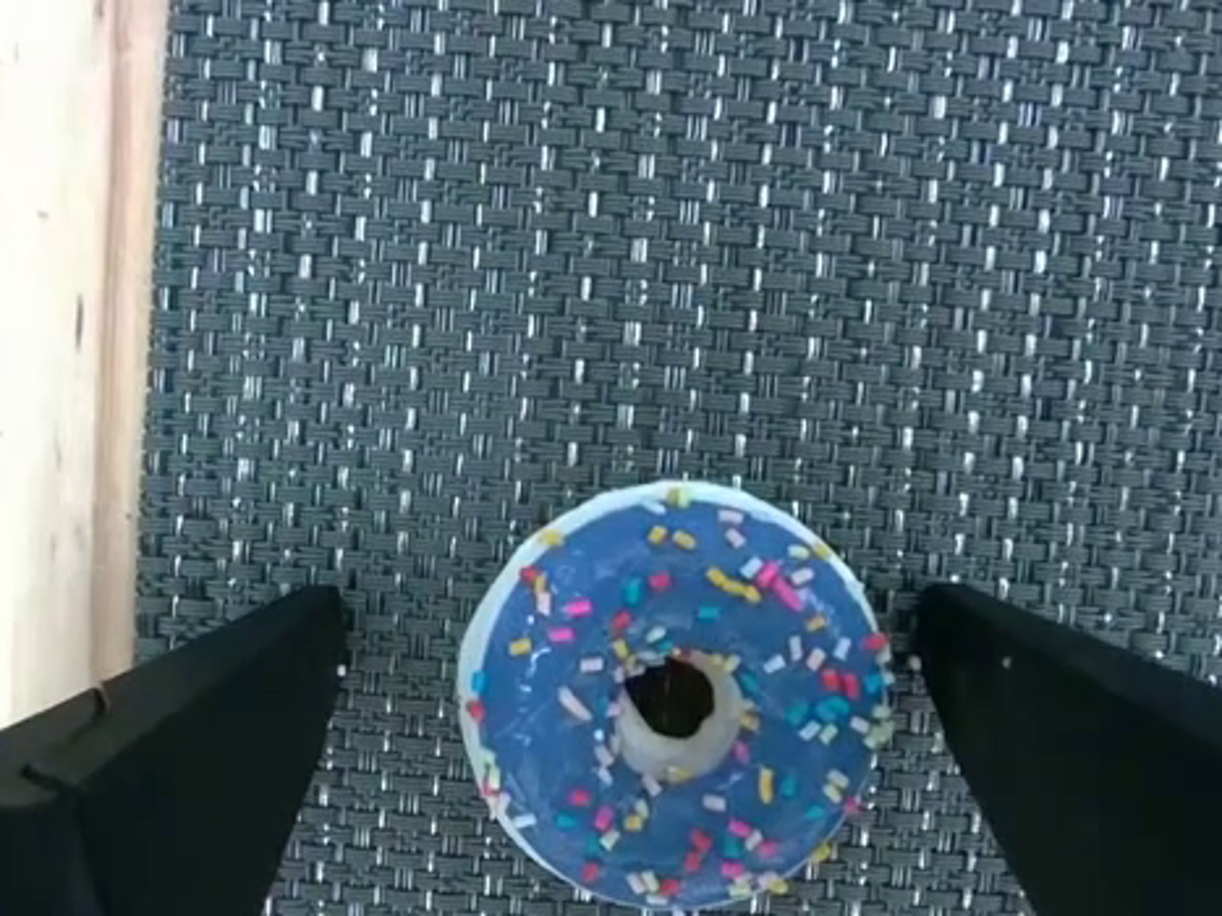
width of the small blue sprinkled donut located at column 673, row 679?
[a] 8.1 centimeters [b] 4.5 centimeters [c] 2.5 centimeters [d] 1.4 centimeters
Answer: [b]
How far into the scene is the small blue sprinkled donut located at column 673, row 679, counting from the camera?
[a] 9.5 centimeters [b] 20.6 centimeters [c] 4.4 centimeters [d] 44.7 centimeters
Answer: [a]
